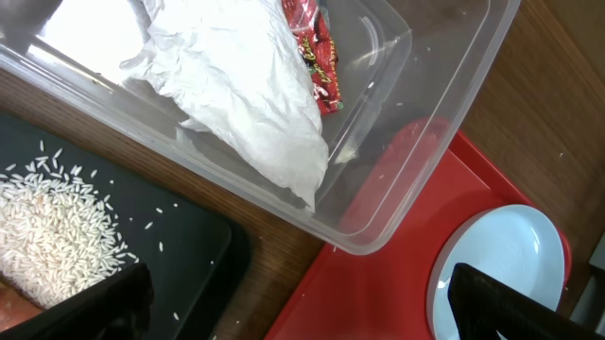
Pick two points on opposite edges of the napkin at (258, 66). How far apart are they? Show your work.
Physical size: about 8.3 cm
Opposite edges: (213, 134), (287, 24)
Size in pixels = sqrt((287 - 213)^2 + (134 - 24)^2) = 133 px
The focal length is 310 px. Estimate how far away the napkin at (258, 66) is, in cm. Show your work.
Depth = focal length * physical size / size in pixels = 310 * 8.3 / 133 = 19.3 cm
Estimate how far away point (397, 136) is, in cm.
26.1
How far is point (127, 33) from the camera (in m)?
0.201
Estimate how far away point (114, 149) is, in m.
0.209
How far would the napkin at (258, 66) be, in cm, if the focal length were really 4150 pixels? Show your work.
Depth = focal length * physical size / size in pixels = 4150 * 8.3 / 133 = 259.0 cm
